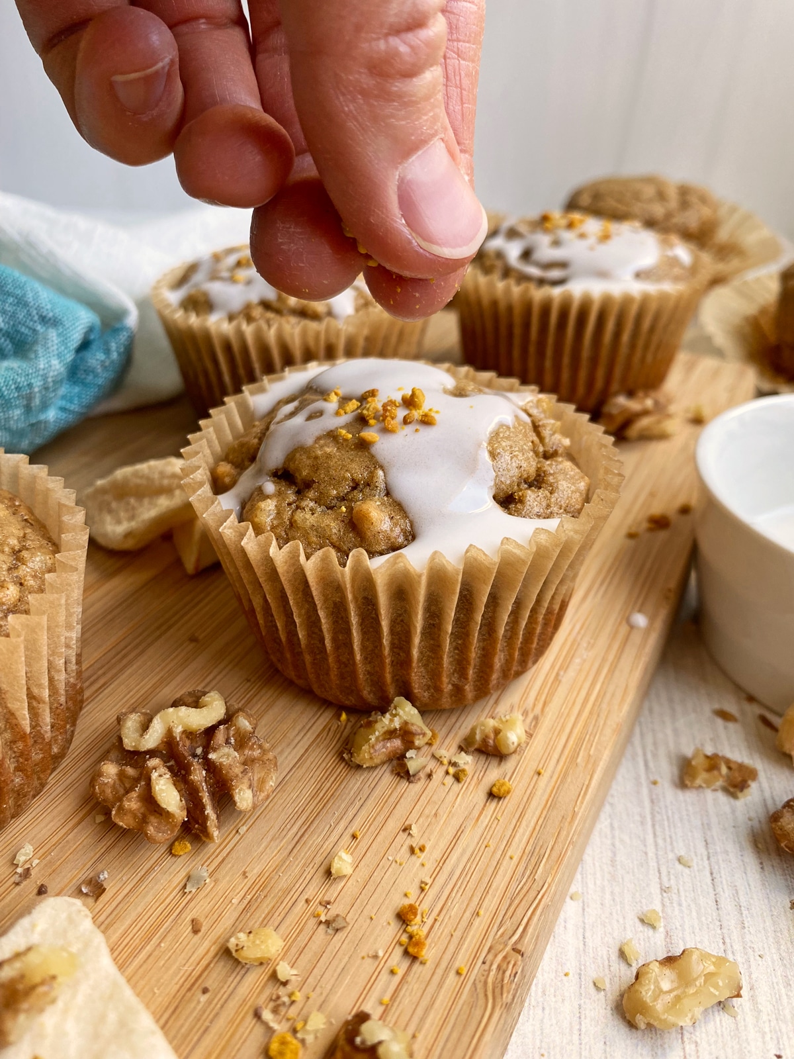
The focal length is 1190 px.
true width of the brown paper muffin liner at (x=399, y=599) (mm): 58
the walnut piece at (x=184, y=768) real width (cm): 3
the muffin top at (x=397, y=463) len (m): 0.06
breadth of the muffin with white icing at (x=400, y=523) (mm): 66
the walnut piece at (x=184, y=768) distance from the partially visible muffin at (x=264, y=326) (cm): 11
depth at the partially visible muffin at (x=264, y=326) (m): 0.26
